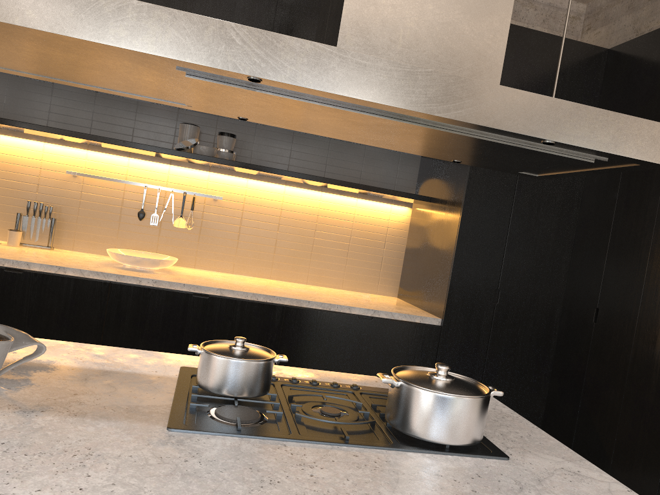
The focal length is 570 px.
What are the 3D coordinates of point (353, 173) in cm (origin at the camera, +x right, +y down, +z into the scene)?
(20, -62, 478)

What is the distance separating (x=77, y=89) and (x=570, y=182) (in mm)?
3699

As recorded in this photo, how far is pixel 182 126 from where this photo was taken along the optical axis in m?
4.29

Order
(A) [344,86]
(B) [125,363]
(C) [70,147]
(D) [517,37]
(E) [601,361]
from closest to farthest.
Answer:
(A) [344,86]
(B) [125,363]
(E) [601,361]
(D) [517,37]
(C) [70,147]

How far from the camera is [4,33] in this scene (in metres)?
1.10

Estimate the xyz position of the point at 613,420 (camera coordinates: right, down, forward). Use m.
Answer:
(1.71, 1.05, 3.45)

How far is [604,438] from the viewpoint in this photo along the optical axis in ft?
11.5

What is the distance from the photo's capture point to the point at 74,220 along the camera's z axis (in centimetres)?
437

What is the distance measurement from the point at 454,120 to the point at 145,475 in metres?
0.91

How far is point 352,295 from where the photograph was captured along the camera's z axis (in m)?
4.52

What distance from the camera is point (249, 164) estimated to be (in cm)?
421

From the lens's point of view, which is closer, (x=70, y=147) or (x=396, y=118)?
(x=396, y=118)

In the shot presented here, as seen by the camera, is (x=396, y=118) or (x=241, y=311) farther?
(x=241, y=311)

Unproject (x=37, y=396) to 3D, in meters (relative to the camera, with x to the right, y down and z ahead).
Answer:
(-0.67, 0.34, 1.30)

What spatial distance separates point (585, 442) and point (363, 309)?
1646 millimetres

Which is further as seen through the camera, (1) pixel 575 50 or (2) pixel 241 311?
(1) pixel 575 50

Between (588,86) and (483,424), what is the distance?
11.1ft

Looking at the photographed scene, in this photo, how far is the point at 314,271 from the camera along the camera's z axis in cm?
476

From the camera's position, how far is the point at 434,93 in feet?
3.85

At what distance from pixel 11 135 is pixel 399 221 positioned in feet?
10.1

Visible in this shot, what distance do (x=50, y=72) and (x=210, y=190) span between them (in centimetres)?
316

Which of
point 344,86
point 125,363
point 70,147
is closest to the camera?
point 344,86

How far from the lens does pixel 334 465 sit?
46.9 inches
